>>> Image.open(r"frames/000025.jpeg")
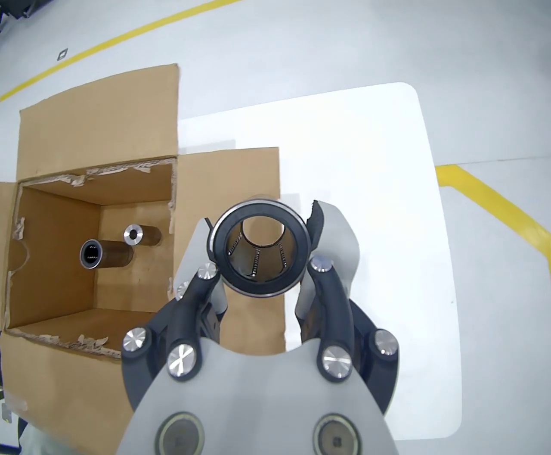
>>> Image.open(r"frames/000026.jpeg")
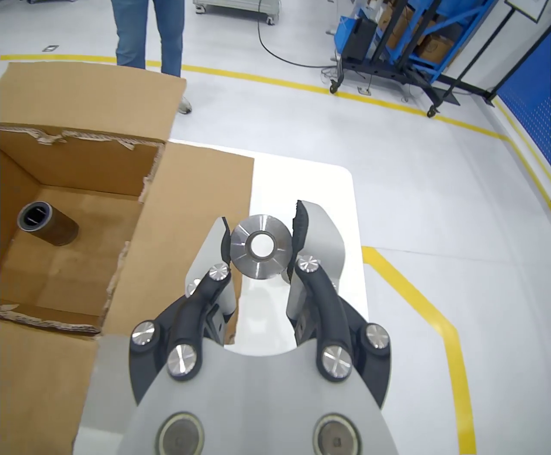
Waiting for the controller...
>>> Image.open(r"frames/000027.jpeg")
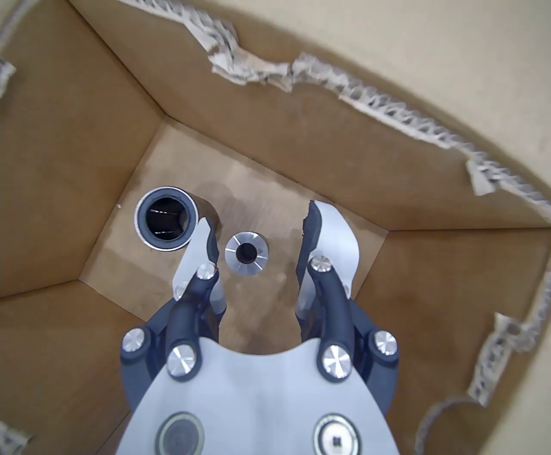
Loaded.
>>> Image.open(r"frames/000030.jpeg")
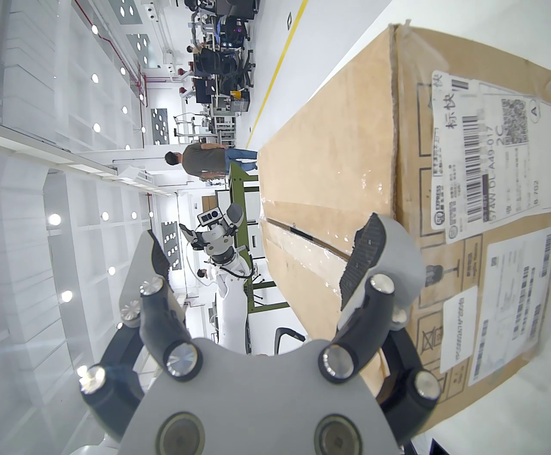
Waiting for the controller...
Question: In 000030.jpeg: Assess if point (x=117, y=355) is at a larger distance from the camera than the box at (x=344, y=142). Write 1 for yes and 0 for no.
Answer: 0

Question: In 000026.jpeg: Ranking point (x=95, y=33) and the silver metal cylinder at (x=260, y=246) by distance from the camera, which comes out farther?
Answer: Probably point (x=95, y=33).

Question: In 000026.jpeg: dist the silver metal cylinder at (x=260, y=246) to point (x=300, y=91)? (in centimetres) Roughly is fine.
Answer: Looks like 197 cm.

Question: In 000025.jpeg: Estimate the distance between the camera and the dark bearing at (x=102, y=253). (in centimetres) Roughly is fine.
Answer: 34 cm, roughly.

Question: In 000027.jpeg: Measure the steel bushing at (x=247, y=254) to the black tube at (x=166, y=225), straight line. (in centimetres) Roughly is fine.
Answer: Roughly 7 cm in a straight line.

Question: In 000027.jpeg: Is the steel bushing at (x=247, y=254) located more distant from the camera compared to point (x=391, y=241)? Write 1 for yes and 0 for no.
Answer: 0

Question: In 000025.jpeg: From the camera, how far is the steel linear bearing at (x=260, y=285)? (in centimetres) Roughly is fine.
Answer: It's 10 cm away.

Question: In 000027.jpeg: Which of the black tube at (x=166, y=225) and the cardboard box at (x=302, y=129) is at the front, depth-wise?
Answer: The cardboard box is closer.

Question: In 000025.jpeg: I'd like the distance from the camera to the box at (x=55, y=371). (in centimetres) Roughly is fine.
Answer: Maybe 23 cm.

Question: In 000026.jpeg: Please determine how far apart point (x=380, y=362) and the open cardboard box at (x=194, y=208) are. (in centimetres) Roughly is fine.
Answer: Looks like 22 cm.

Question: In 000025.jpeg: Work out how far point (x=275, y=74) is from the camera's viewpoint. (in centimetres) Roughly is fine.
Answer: About 112 cm.

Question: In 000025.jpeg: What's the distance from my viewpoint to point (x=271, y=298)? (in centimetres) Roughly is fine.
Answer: 19 cm.

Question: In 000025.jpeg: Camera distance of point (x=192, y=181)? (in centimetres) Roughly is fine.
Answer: 23 cm.

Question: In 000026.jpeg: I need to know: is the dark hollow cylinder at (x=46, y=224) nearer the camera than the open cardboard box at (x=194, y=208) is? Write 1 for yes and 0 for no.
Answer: 0

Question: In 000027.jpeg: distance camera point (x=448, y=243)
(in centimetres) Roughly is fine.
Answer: That's 14 cm.

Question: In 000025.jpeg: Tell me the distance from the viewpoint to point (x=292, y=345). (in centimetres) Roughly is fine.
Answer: About 33 cm from the camera.

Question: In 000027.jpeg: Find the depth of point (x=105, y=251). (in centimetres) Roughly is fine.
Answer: Point (x=105, y=251) sits about 23 cm away.

